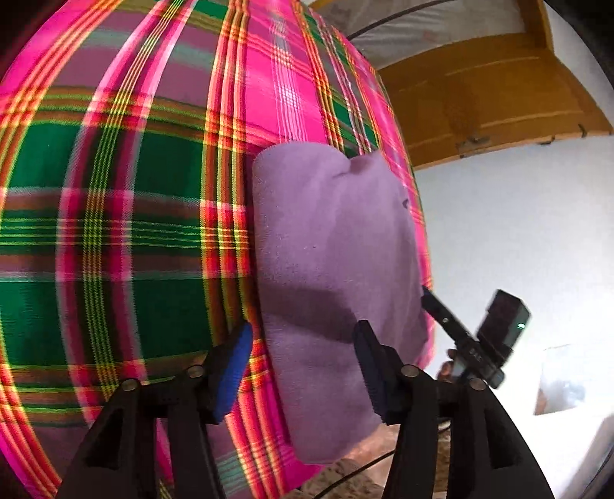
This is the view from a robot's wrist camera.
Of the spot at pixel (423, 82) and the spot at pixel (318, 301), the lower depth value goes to the spot at pixel (318, 301).
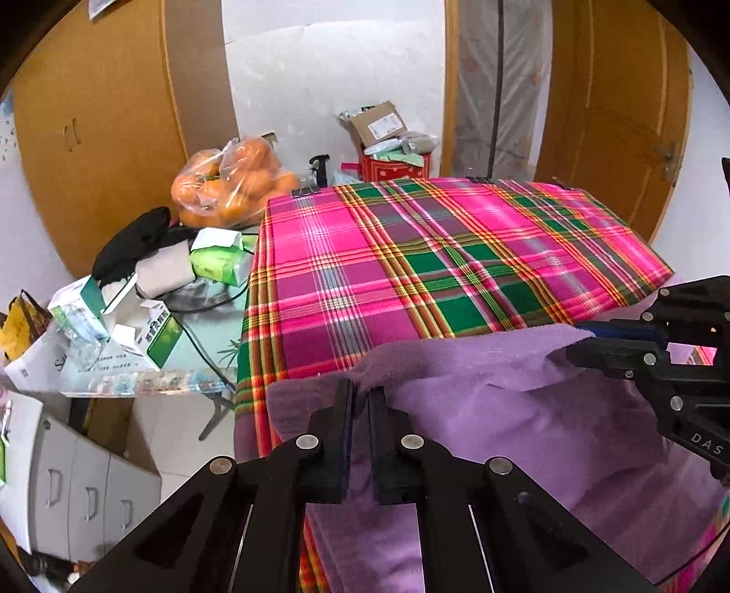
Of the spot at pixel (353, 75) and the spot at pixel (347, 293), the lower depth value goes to the spot at pixel (347, 293).
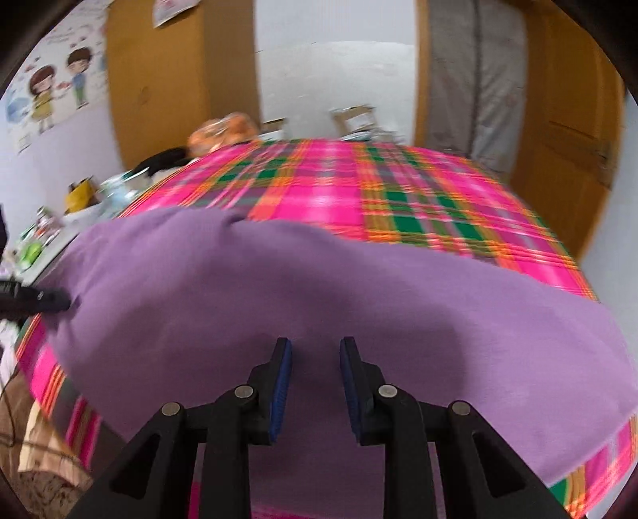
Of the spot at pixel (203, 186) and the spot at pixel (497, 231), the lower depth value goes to the spot at pixel (497, 231).
